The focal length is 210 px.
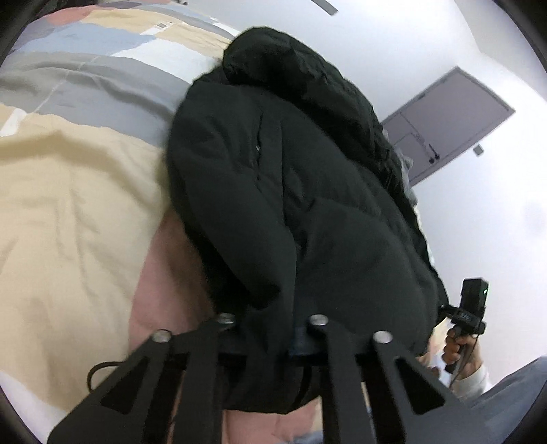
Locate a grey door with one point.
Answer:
(451, 119)

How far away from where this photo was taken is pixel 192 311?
0.407 feet

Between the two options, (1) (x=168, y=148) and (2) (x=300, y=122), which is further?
(2) (x=300, y=122)

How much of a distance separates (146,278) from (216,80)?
0.254 metres

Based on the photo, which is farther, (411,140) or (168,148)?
(411,140)

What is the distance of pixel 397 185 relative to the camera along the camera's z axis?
1.450 ft

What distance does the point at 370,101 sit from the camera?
1.721 meters

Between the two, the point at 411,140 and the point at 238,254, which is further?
the point at 411,140

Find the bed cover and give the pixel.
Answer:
(68, 204)

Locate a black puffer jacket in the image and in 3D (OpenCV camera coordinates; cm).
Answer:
(307,191), at (3.2, -2.9, 17.8)

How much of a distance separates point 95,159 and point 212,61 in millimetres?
325

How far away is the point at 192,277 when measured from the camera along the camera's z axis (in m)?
0.134

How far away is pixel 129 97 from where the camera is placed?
152mm

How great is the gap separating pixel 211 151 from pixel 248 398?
145 millimetres

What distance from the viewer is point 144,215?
12.7 cm

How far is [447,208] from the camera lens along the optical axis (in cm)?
118.4

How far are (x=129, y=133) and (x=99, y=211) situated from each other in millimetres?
81

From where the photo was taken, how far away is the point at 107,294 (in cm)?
9.1

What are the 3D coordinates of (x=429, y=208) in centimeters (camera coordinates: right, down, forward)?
(126.4, -13.1, 131.6)

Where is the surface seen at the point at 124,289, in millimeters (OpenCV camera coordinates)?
(-88, 39, 101)
